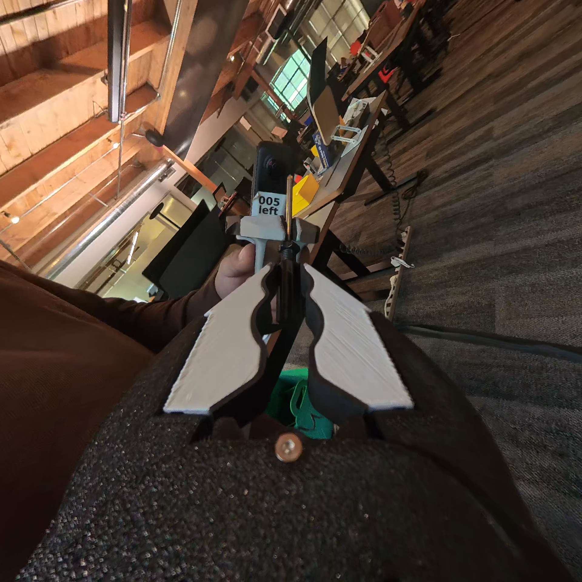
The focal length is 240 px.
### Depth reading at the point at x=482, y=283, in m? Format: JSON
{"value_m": 1.16}

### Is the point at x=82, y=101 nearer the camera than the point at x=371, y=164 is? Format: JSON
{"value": false}

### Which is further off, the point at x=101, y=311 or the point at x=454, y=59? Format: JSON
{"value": "point at x=454, y=59"}

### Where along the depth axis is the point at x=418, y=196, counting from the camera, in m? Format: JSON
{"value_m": 1.97}

